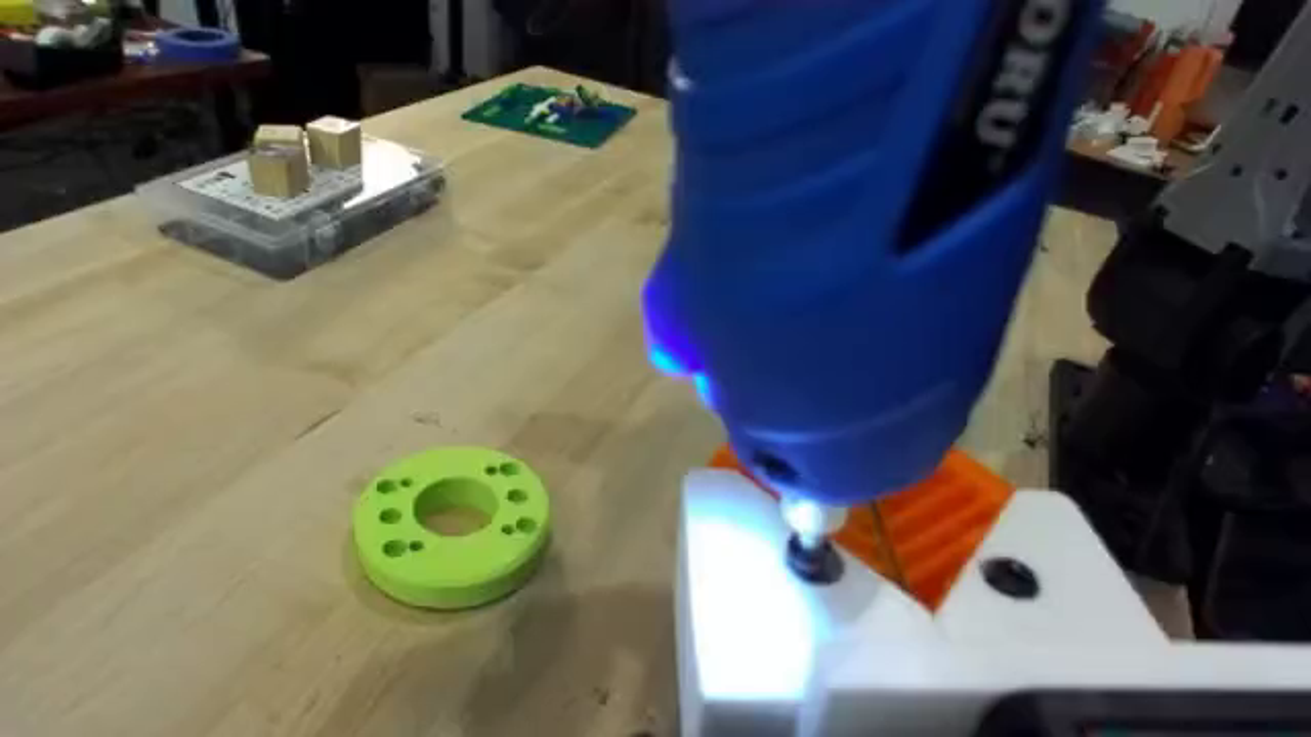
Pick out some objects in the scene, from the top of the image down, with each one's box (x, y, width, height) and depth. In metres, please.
1. blue tape roll: [156, 29, 86, 34]; 1.241 m
2. wooden cube: [307, 117, 56, 53]; 0.593 m
3. wooden cube: [248, 125, 61, 74]; 0.538 m
4. clear plastic case: [137, 137, 308, 141]; 0.532 m
5. green plastic ring: [352, 446, 199, 164]; 0.322 m

